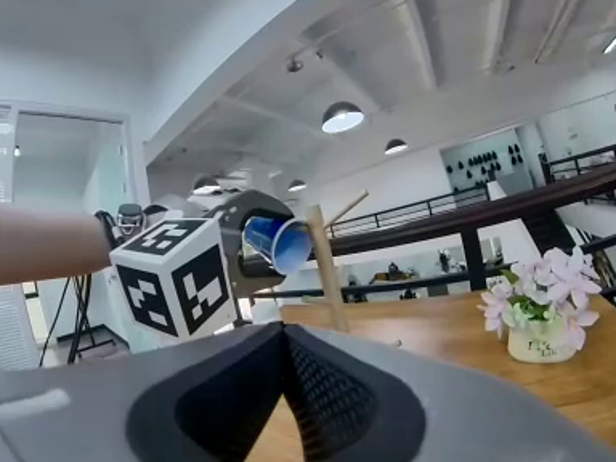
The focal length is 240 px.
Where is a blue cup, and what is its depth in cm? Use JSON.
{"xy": [281, 243], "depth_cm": 28.3}
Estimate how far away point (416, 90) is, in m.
5.18
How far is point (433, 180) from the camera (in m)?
5.70
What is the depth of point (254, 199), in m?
0.25
